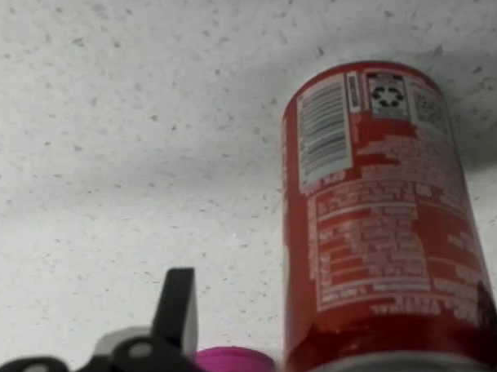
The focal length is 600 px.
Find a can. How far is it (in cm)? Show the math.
Pixel: (380, 219)
Opposite edges: (284, 250), (477, 233)
Apparent size = √((477 - 284)² + (250 - 233)²) = 194 px
Physical size ≈ 5.3 cm
Distance from the camera = focal length × physical size / apparent size = 600 × 5.3 / 194 = 16.4 cm
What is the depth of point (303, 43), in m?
0.19
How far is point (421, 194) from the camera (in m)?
0.16
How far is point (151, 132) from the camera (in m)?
0.22
